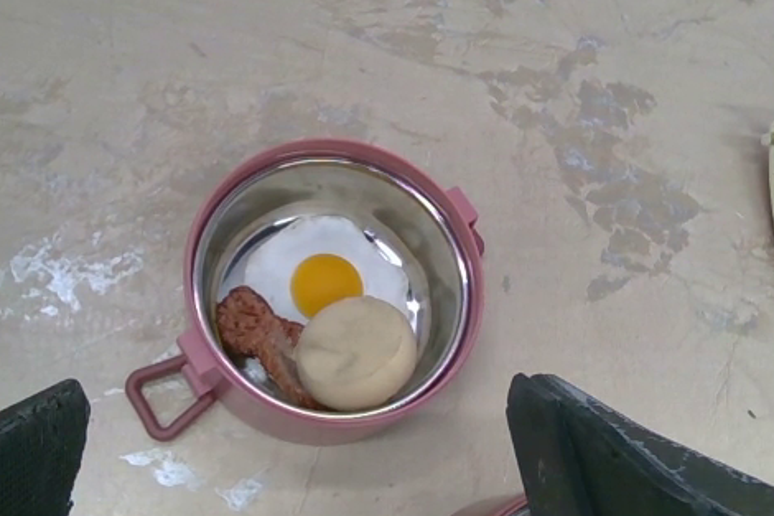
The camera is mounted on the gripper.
The real width of the food seen at column 354, row 353 is roughly six centimetres.
Between the food seen at column 354, row 353 and the white-and-yellow toy fried egg, the nearer to the camera turns out to be the food.
